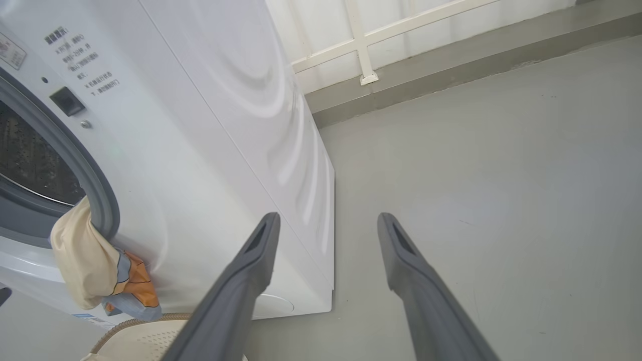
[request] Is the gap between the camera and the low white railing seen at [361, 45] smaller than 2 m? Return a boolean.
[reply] True
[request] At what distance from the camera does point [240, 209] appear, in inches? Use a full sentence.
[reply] Point [240, 209] appears at a camera distance of 9.6 in.
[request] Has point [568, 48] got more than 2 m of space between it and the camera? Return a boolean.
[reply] False
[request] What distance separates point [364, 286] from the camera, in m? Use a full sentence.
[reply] The depth of point [364, 286] is 0.432 m.
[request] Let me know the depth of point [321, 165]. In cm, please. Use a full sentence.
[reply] The distance between the lens and point [321, 165] is 55.6 cm.
